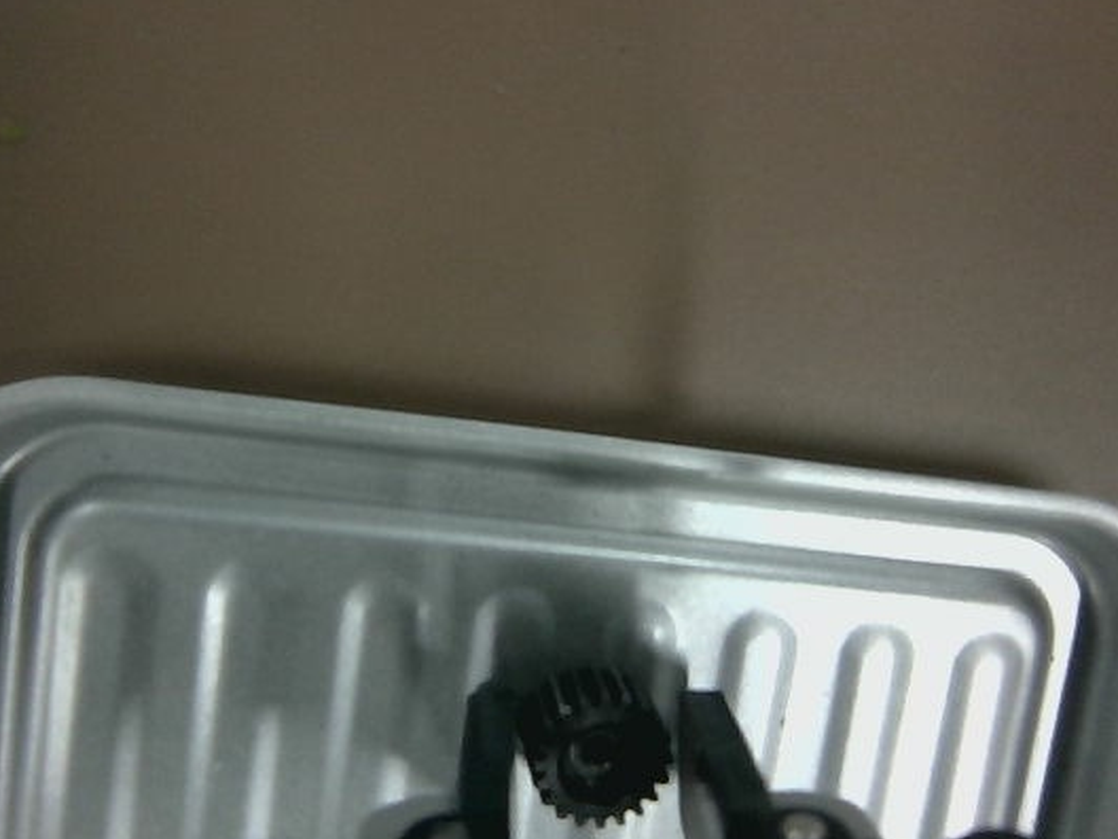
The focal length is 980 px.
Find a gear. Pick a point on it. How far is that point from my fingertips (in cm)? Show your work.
Where the fingertips would meet: at (599, 753), depth ≈ 16.0 cm
Gear: at (596, 738), depth ≈ 14.1 cm
Forward = object depth - fingertip depth = 14.1 - 16.0 = -1.9 cm
Right of the fingertips ≈ -0.2 cm
Down from the fingertips ≈ -0.9 cm
Straight-line distance = sqrt(forward^2 + right^2 + down^2) = sqrt((-1.9)^2 + (-0.2)^2 + (-0.9)^2) = 2.1 cm
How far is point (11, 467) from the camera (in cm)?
13.7
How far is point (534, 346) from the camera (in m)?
0.15
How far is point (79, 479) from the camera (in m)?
0.14
